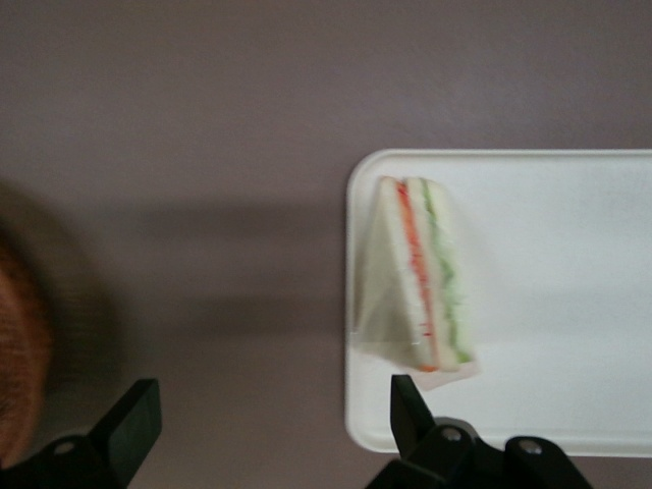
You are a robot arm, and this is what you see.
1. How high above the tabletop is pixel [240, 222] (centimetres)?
around 0.0 centimeters
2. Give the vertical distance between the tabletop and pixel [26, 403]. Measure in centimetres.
around 5.3 centimeters
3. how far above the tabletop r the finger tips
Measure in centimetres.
around 17.6 centimeters
